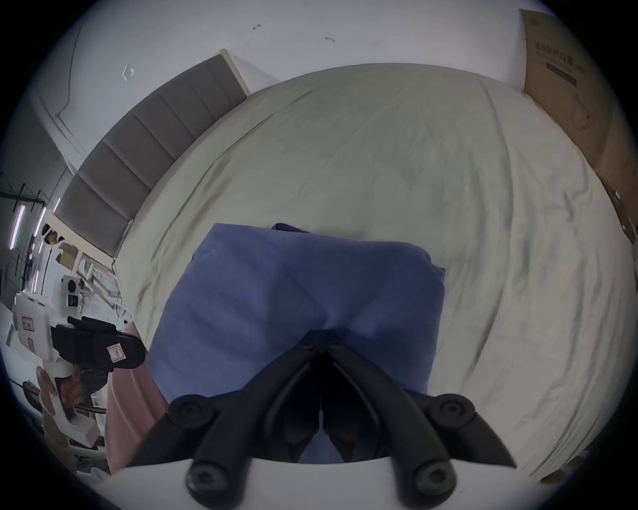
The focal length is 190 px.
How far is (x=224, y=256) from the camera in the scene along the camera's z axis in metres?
0.140

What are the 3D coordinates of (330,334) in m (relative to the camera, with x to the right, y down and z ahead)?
(0.006, 0.043, 0.097)

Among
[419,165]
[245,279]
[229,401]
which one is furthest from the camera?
[419,165]

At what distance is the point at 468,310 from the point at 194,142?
38.38 inches

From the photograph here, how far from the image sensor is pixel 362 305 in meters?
0.102

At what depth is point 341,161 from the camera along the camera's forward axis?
208 millimetres

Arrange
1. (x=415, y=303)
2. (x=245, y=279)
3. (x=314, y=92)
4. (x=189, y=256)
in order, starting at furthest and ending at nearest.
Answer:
(x=314, y=92)
(x=189, y=256)
(x=245, y=279)
(x=415, y=303)

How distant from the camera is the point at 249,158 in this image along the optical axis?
28.8cm

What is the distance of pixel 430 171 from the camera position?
16.4 centimetres

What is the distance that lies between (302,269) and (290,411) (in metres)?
0.082

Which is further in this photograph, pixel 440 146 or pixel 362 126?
pixel 362 126

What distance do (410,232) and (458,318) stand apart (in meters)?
0.077

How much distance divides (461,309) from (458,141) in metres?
0.216

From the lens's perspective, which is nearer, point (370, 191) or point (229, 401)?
point (229, 401)

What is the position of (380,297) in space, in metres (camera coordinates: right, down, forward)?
(0.034, 0.023, 0.100)

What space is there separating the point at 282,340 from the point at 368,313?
5.4 centimetres

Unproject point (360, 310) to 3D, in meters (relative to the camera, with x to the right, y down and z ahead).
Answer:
(0.024, 0.031, 0.102)

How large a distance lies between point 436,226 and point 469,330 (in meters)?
0.086

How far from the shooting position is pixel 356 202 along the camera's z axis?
0.173 meters

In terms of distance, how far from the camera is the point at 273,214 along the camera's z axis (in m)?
0.200

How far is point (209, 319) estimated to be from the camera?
0.385 feet

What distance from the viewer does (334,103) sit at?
315mm

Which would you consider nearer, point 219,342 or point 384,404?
point 384,404
